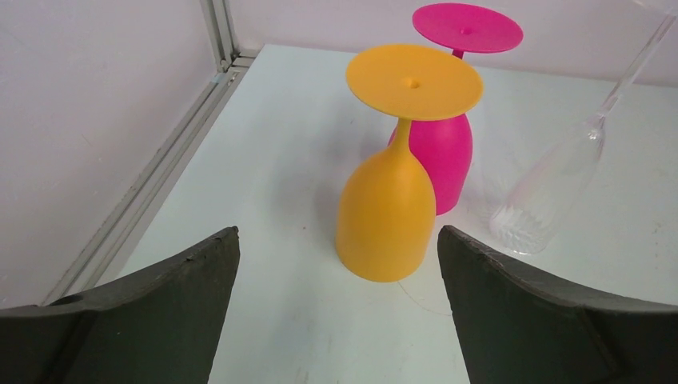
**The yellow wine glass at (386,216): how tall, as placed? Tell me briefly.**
Its top is 6.5 inches up.

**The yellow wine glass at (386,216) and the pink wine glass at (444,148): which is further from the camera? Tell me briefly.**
The pink wine glass is the farther one.

